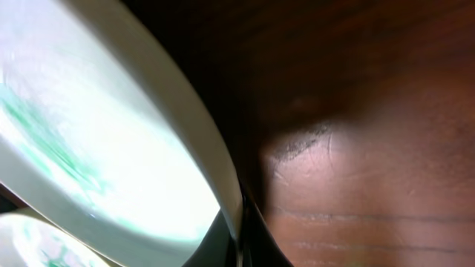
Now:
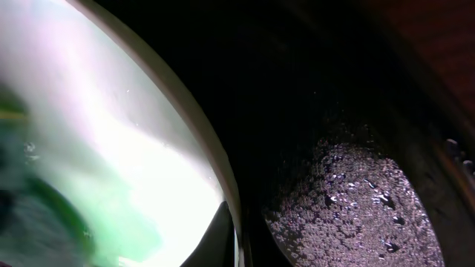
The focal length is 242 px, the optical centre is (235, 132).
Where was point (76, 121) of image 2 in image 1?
out of view
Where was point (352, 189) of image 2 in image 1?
moved
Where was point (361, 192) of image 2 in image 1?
moved
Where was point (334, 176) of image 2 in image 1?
moved
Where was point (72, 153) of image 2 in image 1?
out of view
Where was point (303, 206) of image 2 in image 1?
moved
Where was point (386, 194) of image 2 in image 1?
moved
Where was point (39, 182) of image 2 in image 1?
out of view
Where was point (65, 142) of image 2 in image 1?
out of view
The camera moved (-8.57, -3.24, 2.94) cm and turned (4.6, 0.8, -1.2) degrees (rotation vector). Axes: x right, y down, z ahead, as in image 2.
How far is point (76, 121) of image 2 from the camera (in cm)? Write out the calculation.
In image 1: out of view, so can't triangulate
Estimated depth ≈ 11.1 cm
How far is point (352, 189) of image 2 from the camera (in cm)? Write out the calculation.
In image 1: it moved, so can't triangulate
Estimated depth ≈ 8.6 cm
